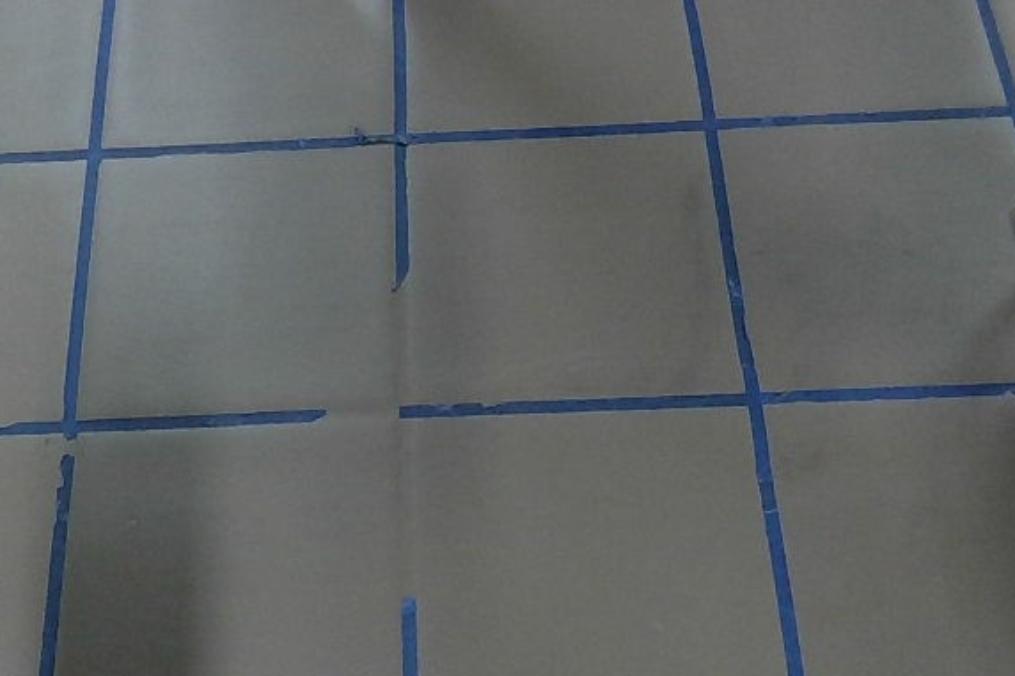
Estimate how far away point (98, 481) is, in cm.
87.4
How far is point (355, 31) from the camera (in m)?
1.034
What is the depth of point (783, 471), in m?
0.853
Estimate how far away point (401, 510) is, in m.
0.857
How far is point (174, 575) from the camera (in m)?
0.842
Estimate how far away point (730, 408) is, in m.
0.869
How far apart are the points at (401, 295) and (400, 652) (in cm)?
27.0
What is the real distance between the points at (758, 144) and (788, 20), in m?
0.129
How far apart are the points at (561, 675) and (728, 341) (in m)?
0.276
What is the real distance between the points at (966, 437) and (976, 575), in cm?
10.2
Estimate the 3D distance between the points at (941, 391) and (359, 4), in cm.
55.5
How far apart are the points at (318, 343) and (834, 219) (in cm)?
39.9
